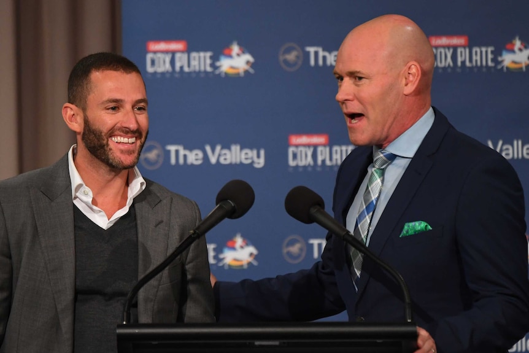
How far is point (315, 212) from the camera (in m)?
4.37
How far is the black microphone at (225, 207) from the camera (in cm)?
435.9
